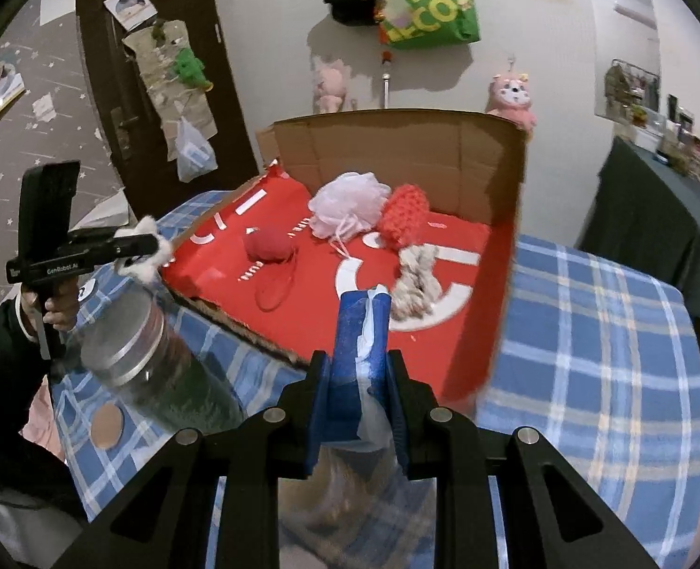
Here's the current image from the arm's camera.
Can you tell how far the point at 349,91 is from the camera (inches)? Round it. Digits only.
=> 43
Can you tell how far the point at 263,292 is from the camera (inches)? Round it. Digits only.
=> 12
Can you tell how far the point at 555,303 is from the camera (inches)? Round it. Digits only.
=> 9
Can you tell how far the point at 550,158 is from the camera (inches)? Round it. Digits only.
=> 33
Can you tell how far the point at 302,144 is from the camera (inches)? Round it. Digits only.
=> 16
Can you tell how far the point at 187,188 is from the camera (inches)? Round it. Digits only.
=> 51
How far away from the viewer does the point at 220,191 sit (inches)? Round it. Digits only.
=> 24
